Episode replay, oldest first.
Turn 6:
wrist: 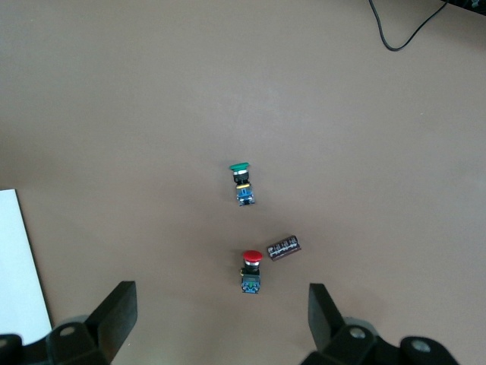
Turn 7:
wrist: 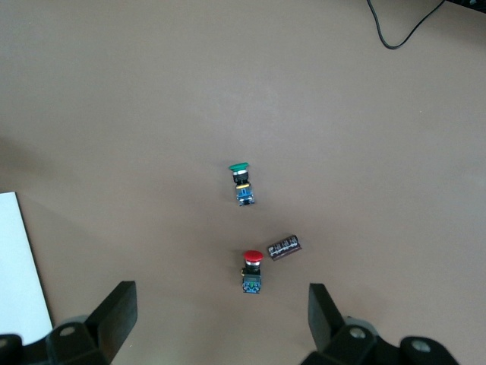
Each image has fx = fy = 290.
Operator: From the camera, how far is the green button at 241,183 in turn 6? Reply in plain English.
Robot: Relative to the camera, the green button at 241,183 in turn 6 sits at a depth of 55.0 cm.
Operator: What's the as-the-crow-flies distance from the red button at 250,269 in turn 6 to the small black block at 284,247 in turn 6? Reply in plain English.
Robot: The vector from the red button at 250,269 in turn 6 to the small black block at 284,247 in turn 6 has a length of 8.0 cm.
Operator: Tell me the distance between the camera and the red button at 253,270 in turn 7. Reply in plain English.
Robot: The estimated depth of the red button at 253,270 in turn 7 from the camera is 56.9 cm.
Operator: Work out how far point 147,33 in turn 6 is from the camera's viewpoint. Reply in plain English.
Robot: Point 147,33 in turn 6 lies at roughly 55.5 cm from the camera.
